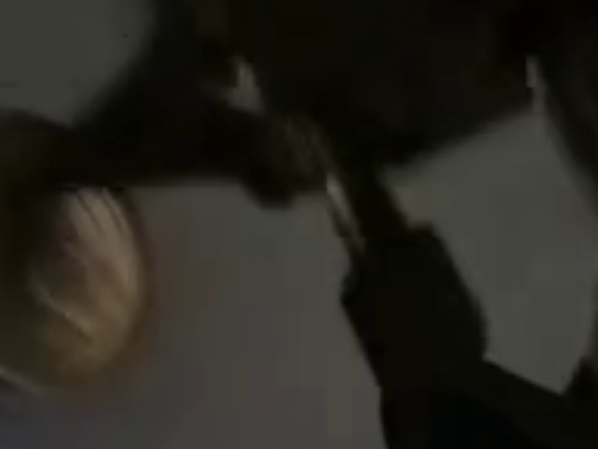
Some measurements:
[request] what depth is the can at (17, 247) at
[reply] 28.4 centimetres.
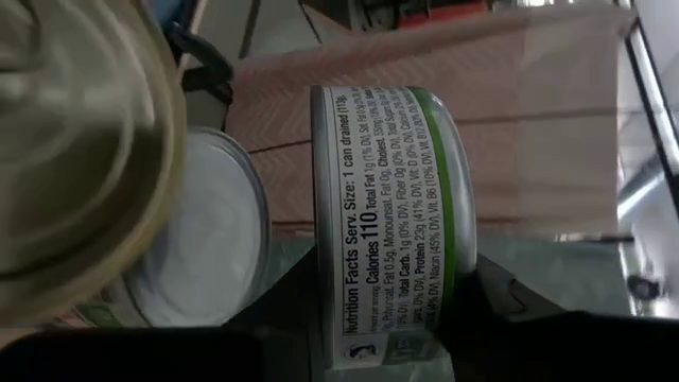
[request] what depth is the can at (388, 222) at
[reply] 7.5 centimetres.
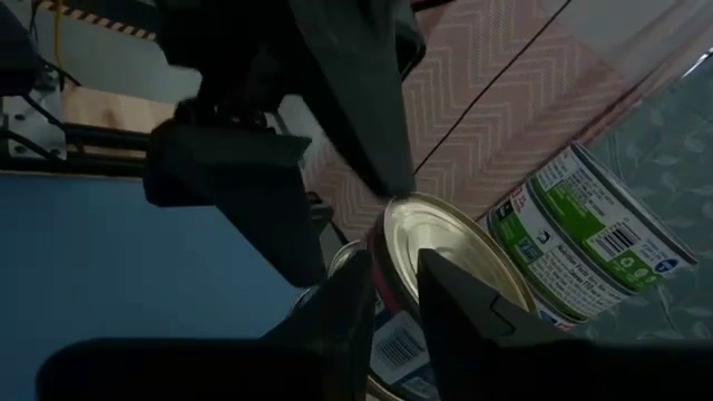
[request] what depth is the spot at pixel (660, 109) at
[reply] 125.7 centimetres.
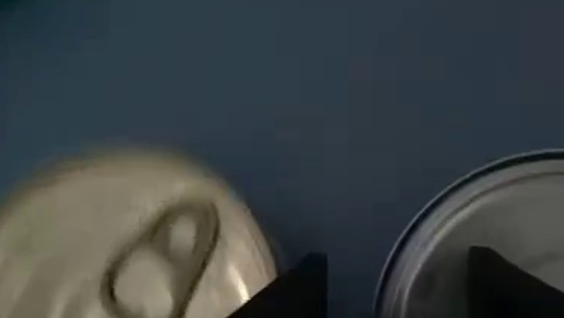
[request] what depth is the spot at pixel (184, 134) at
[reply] 15.7 centimetres.
